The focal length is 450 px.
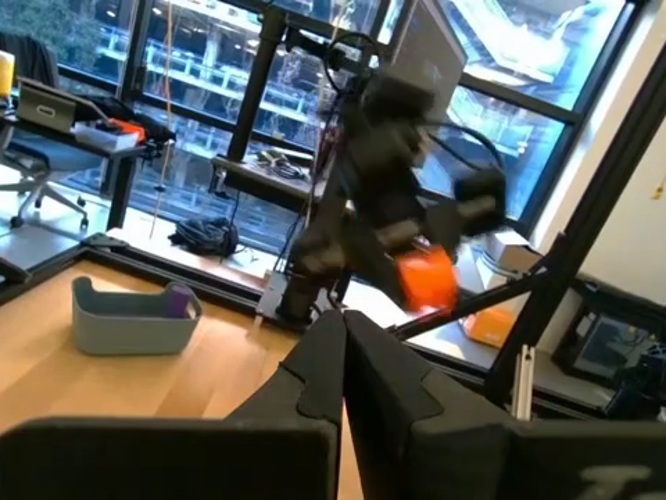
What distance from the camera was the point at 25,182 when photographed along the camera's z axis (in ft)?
8.999

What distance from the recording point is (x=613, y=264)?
3.111 metres

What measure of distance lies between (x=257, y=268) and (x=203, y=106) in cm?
131.0

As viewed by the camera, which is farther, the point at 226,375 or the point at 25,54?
the point at 25,54

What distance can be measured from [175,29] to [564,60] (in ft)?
9.113

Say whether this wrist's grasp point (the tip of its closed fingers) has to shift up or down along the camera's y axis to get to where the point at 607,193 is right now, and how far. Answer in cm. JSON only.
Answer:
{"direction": "up", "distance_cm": 10.1}

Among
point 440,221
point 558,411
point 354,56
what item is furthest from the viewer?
point 354,56

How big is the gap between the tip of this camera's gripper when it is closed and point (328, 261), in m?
0.586

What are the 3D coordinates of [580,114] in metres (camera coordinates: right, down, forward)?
(1.770, -0.972, 3.349)

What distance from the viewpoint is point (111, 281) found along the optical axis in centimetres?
68.0

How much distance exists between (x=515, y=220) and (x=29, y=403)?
11.916 feet

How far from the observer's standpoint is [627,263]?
3098 mm

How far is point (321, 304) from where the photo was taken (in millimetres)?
771

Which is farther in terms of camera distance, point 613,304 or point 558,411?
point 613,304

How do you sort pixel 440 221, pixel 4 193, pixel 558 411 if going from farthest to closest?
1. pixel 4 193
2. pixel 558 411
3. pixel 440 221

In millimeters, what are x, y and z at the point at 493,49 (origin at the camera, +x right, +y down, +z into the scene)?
(1120, -1412, 3245)

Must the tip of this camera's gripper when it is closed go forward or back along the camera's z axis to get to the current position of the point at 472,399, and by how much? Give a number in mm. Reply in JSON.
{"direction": "back", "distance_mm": 45}

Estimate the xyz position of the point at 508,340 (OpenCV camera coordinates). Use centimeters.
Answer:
(29.0, 15.1, 76.6)

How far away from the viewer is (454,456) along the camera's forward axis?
0.149ft

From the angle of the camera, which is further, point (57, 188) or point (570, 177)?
point (570, 177)

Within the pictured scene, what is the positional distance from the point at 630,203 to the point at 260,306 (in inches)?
118.45

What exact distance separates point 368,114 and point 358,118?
1.0 centimetres

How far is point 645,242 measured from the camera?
9.963 feet

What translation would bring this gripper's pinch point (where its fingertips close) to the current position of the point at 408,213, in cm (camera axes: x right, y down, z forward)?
(6.3, -5.2, 29.0)

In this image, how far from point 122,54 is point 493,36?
266.6 cm

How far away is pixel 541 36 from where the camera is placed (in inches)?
127.04

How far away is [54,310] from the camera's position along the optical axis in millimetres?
562
